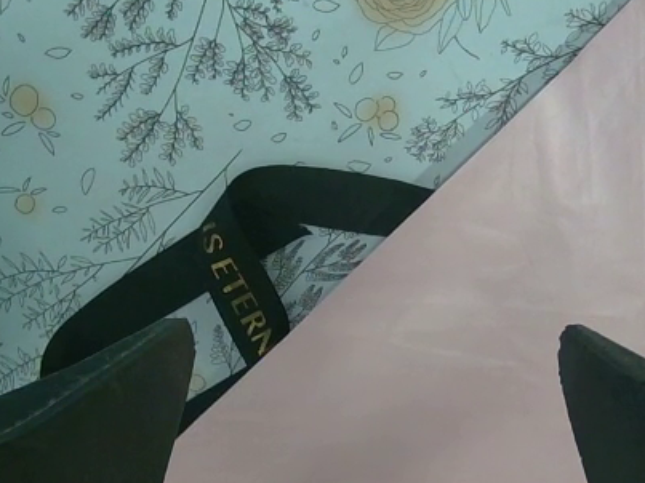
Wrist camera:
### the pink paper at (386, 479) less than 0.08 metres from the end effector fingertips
Nope.

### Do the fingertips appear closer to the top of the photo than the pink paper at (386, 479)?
Yep.

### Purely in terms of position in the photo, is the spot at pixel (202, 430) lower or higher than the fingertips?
Lower.

